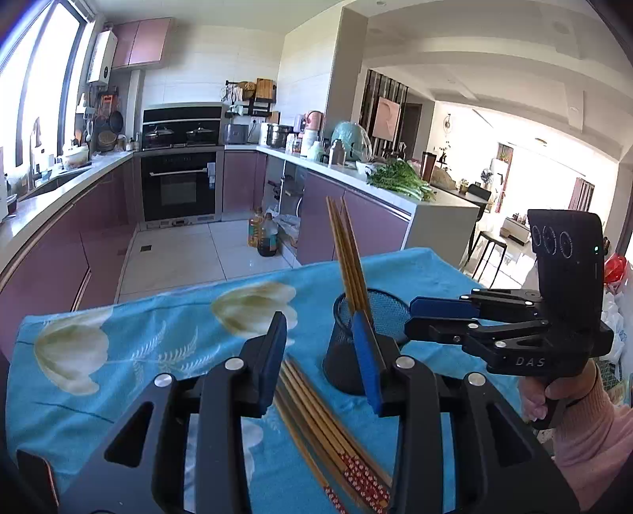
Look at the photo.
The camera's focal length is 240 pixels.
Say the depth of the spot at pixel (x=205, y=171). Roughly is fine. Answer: 202 cm
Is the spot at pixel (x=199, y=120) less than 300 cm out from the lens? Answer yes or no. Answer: yes
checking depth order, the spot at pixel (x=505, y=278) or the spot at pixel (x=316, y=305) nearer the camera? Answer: the spot at pixel (x=316, y=305)
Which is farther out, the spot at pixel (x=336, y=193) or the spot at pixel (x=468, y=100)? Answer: the spot at pixel (x=468, y=100)
